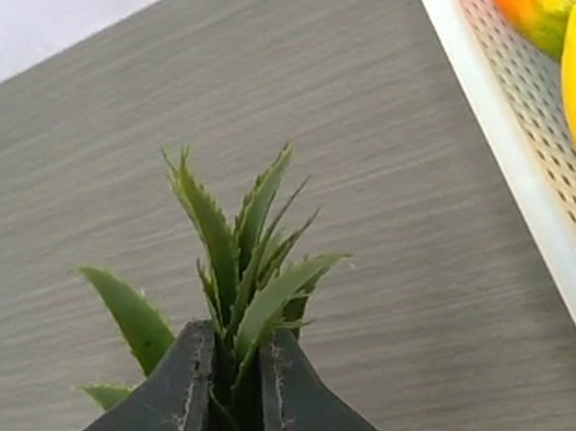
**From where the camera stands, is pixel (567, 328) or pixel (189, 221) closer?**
Pixel (567, 328)

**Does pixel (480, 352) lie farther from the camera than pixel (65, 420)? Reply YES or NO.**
NO

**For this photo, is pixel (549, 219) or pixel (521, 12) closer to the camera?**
Pixel (549, 219)

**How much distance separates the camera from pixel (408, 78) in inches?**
18.3 in

